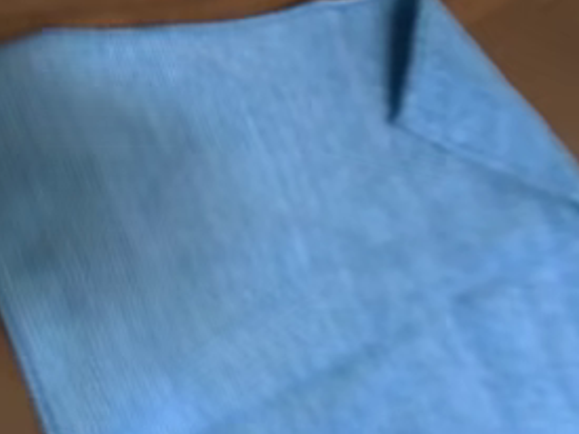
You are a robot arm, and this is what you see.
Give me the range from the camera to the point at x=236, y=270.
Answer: 0.255 m
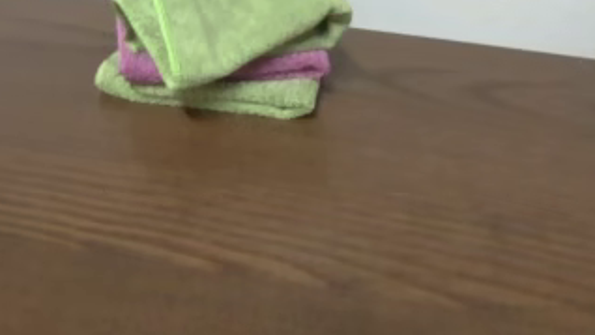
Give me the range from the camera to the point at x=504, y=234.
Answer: 0.368 m
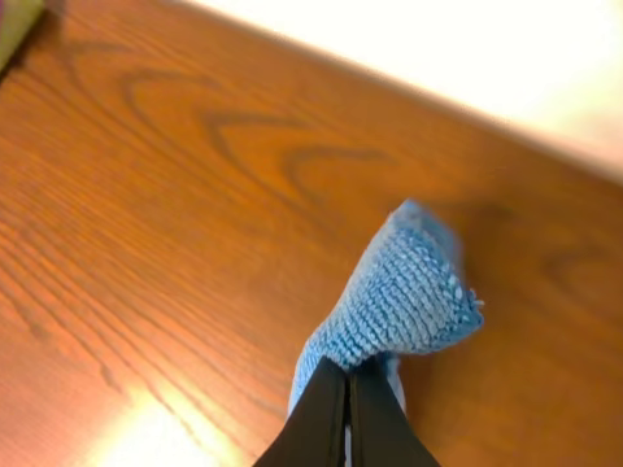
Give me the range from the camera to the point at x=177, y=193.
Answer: 0.404 m
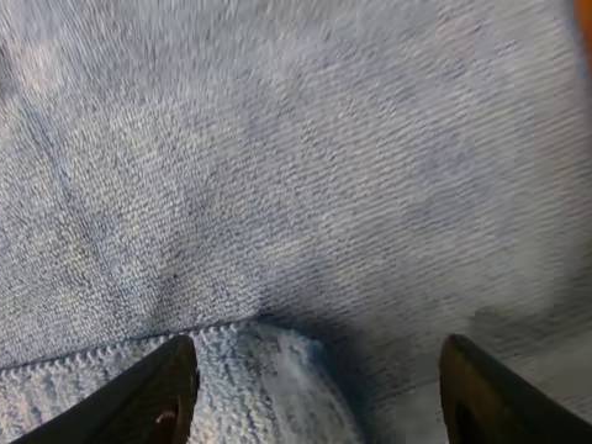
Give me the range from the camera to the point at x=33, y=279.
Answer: 0.124 m
